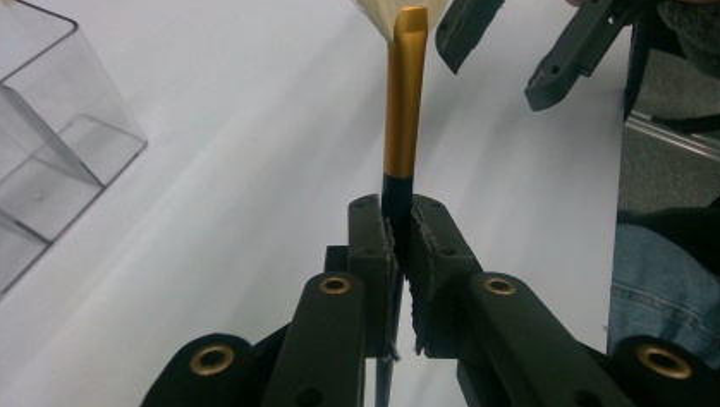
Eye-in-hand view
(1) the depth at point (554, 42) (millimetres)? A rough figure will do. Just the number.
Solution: 344
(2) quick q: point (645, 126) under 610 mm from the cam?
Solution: no
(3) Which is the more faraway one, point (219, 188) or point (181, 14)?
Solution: point (181, 14)
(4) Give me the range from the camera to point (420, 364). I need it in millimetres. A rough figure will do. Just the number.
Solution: 194
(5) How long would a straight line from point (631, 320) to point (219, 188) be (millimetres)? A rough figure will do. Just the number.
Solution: 344
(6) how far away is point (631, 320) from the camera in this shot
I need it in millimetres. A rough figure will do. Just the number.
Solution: 311
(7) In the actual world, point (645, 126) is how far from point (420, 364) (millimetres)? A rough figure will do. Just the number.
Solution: 1451
